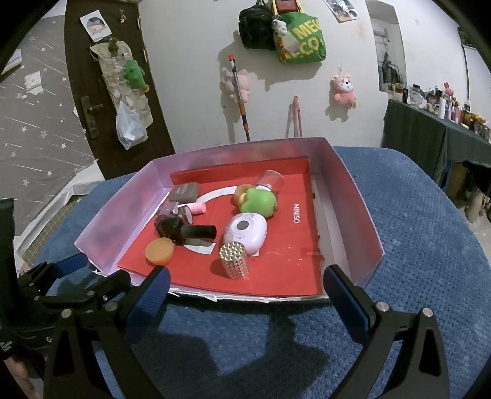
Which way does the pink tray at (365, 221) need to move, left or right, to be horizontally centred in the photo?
Left

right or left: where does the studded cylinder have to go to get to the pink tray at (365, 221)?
Right

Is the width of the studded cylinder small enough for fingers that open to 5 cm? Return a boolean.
True

